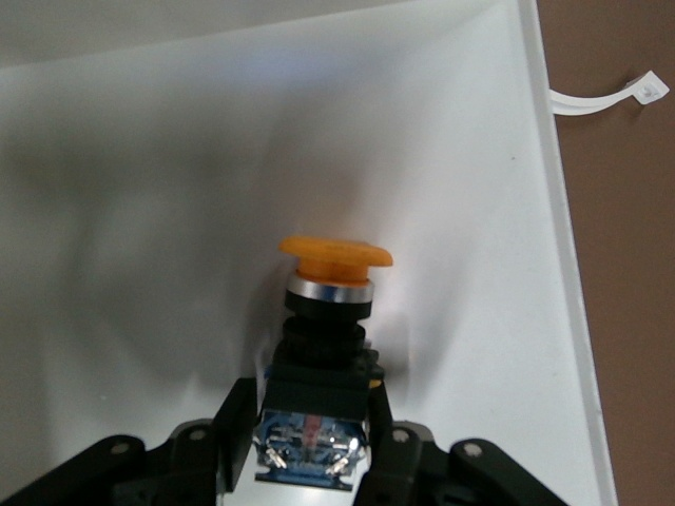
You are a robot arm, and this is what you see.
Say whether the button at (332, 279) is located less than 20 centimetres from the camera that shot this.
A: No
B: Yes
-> B
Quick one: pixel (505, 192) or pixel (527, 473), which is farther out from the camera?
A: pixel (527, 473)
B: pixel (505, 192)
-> B
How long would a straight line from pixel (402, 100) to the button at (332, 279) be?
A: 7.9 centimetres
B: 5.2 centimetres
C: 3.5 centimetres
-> A
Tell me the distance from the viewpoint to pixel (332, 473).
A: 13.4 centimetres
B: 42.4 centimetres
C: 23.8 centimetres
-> A
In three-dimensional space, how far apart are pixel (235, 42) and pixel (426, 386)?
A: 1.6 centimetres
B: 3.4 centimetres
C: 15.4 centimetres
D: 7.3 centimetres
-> C
